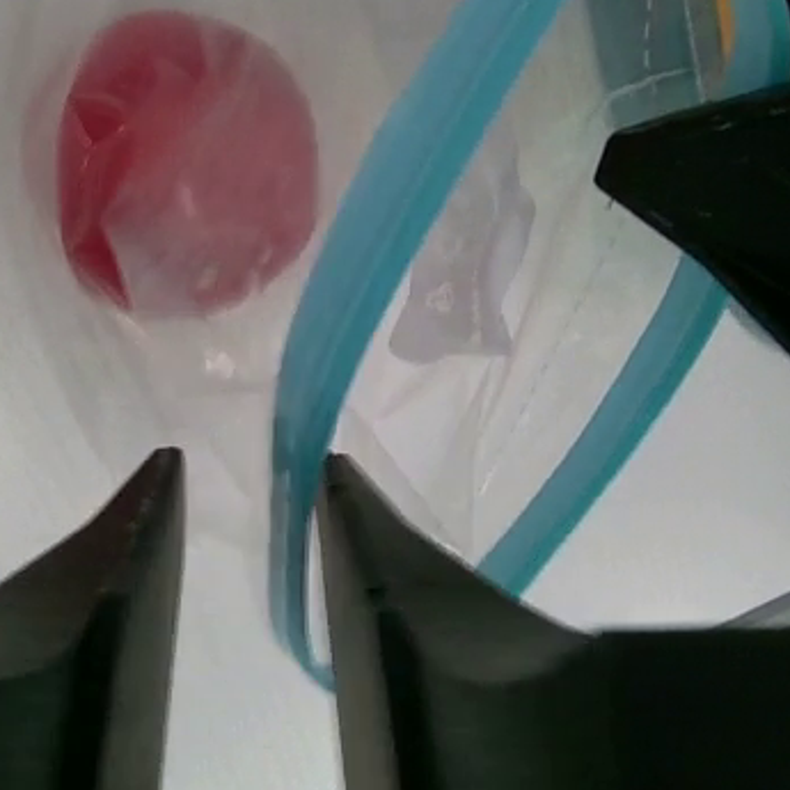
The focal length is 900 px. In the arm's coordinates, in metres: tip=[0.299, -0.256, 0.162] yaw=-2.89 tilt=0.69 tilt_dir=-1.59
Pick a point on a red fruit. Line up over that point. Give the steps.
Red fruit: at (188, 156)
Where the gripper would land: (158, 325)
Gap right in the picture ~ 0.010 m
Gap up in the picture ~ 0.054 m
Picture right, in the arm's axes = (cos(yaw), sin(yaw)) = (cos(-2.89), sin(-2.89)) = (-0.969, -0.249)
Picture up, in the arm's axes = (-sin(yaw), cos(yaw)) = (0.249, -0.969)
Move = gap right * picture right + gap up * picture up = 0.010 * (-0.969, -0.249) + 0.054 * (0.249, -0.969) = (0.004, -0.055) m
New position = tip + move = (0.299, -0.256) + (0.004, -0.055) = (0.303, -0.311) m
Distance to move = sqrt(0.004**2 + (-0.055)**2) = 0.055 m
Lined up before moving (within 0.02 m)? 0.055 >= 0.02, so no
